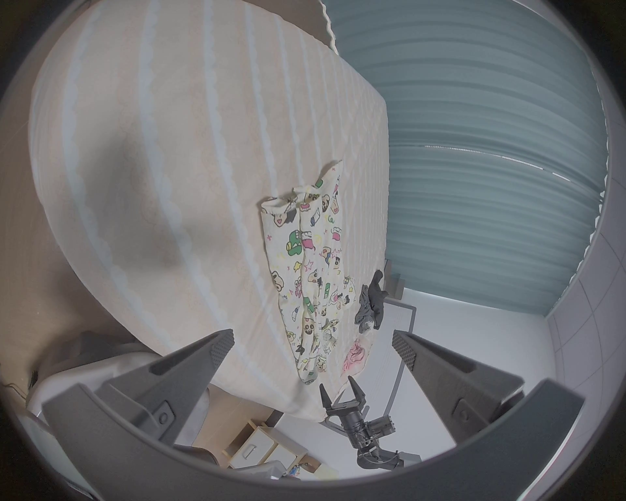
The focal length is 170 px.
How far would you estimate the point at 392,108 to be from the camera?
40.96 inches

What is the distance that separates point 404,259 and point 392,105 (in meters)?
1.565

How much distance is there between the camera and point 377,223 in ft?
3.302

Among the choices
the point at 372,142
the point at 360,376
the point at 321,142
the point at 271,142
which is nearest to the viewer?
the point at 271,142

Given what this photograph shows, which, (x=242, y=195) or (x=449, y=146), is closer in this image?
(x=242, y=195)

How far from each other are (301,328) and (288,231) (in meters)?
0.254

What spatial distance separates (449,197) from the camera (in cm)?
119.5

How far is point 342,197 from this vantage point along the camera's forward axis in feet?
1.566

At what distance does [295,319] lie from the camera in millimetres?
362

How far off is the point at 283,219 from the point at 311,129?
0.218m

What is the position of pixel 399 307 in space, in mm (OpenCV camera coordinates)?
(1010, 661, 1794)

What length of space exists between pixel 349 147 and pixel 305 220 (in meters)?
0.348

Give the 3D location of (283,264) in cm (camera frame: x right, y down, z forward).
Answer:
(-4.9, 2.3, 28.3)

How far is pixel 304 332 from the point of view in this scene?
1.306 ft

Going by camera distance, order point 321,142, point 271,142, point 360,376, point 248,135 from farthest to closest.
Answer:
point 360,376 > point 321,142 > point 271,142 > point 248,135

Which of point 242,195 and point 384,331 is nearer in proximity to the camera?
point 242,195

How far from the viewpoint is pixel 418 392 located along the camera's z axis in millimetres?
1041

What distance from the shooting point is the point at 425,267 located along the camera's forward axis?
171.0cm

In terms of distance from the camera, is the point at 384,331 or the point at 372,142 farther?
the point at 384,331

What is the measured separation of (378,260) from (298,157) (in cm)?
113.4

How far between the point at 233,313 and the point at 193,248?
0.363ft

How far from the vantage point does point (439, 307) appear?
1.689 metres

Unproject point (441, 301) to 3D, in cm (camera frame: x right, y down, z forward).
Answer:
(159.8, 63.1, 173.2)
